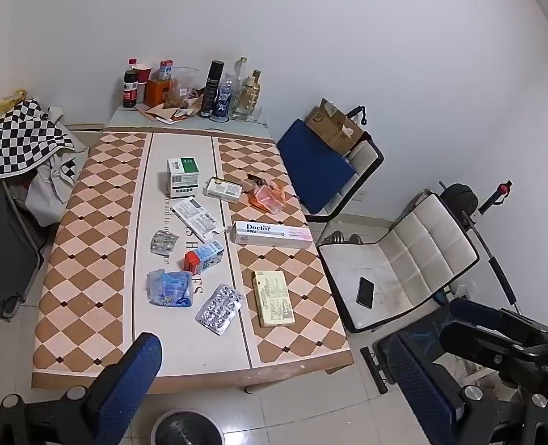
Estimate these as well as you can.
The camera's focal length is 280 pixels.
| the spot at (143, 422) depth value | 78.5 cm |
| depth difference (the spot at (498, 269) farther than the spot at (297, 31)) | 28.1 cm |
| the spot at (205, 388) vs the spot at (141, 215) farther | The spot at (141, 215) |
| camera range to the spot at (135, 202) | 64.9 cm |
| depth at the spot at (246, 287) | 59.1 cm |
| distance from the spot at (205, 388) to the spot at (135, 202) | 48.5 cm |
